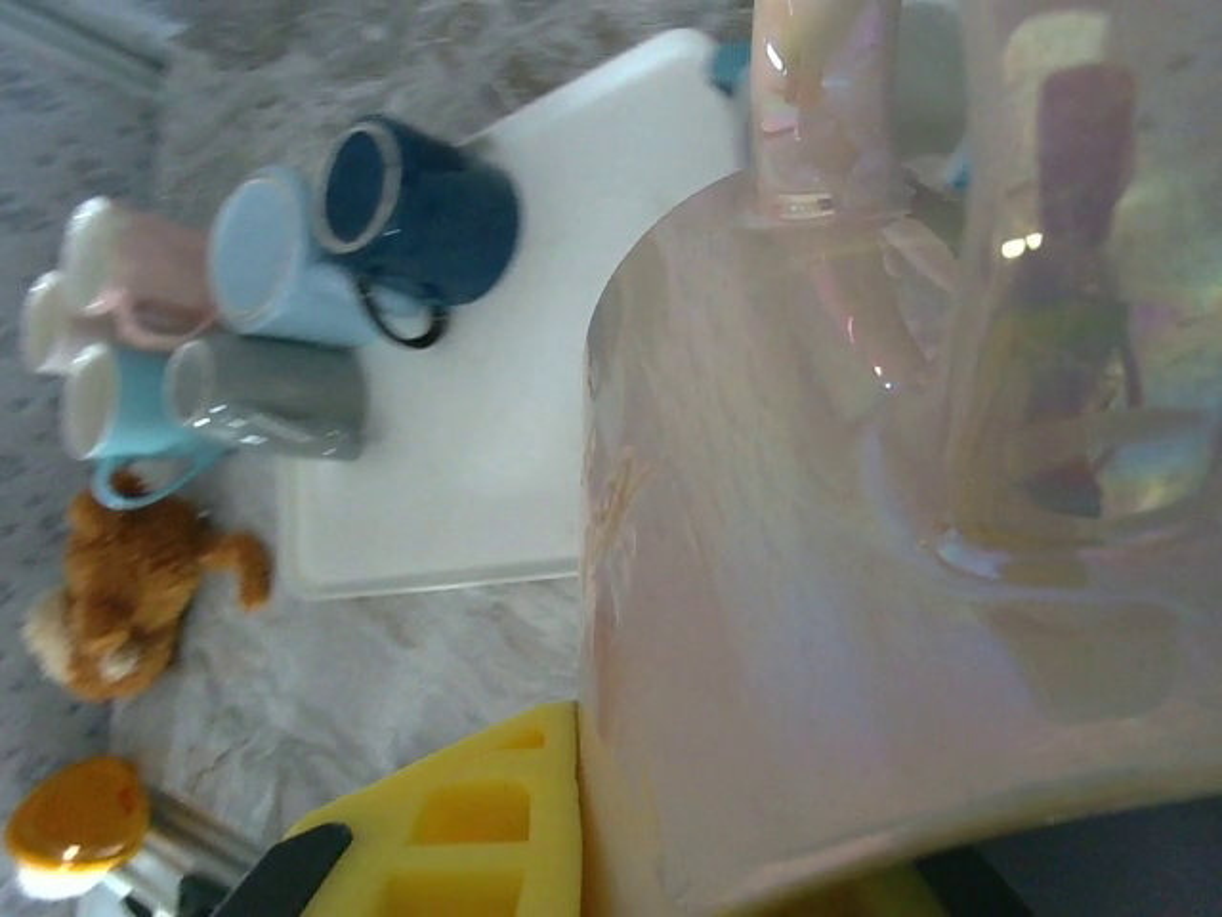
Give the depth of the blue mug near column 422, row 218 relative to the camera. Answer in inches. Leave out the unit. 15.3
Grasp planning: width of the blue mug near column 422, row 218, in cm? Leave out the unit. 11.1
